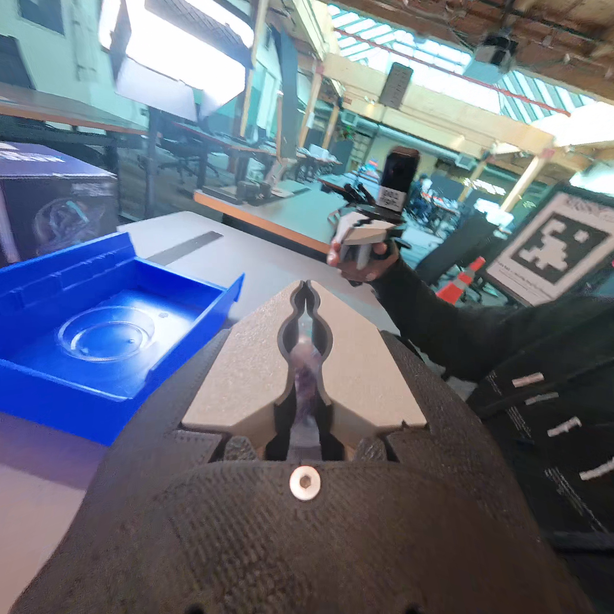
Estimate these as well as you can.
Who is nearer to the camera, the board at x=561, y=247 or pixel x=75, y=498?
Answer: pixel x=75, y=498
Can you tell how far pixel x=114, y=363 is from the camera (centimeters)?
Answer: 34.0 cm
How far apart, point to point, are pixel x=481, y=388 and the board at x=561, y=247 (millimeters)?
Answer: 572 mm
